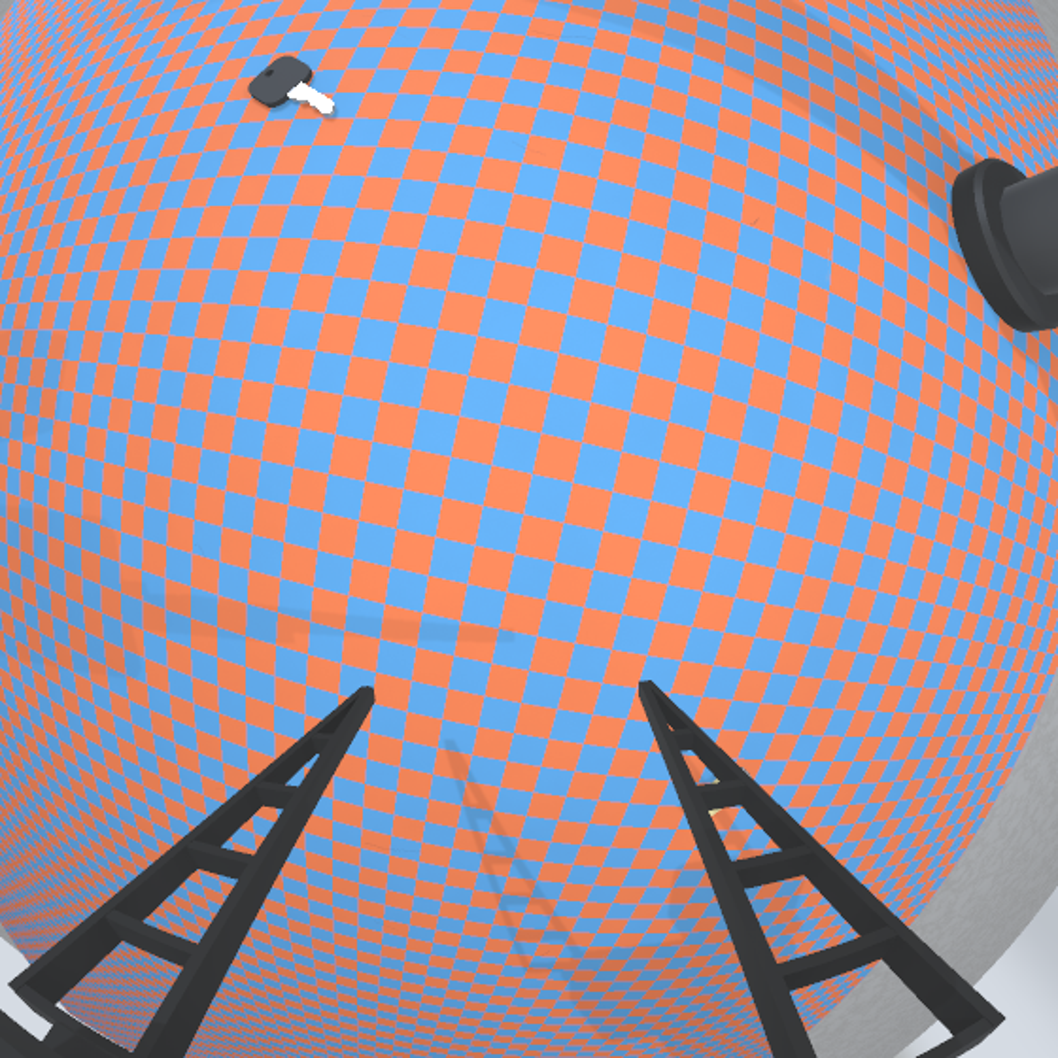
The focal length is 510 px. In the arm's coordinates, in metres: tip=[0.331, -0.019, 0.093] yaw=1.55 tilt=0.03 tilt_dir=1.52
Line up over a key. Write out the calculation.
Key: at (288, 85)
Where the gripper would land: (506, 642)
Gap right in the picture ≈ -0.081 m
Gap up in the picture ≈ 0.221 m
Picture right, in the arm's axes = (cos(yaw), sin(yaw)) = (cos(1.55), sin(1.55)) = (0.021, 1.000)
Picture up, in the arm's axes = (-sin(yaw), cos(yaw)) = (-1.000, 0.021)
Move = gap right * picture right + gap up * picture up = -0.081 * (0.021, 1.000) + 0.221 * (-1.000, 0.021) = (-0.223, -0.076) m
New position = tip + move = (0.331, -0.019) + (-0.223, -0.076) = (0.108, -0.095) m
Distance to move = sqrt((-0.223)^2 + (-0.076)^2) = 0.236 m
Lined up before the move (within 0.02 m)? 0.236 >= 0.02, so no
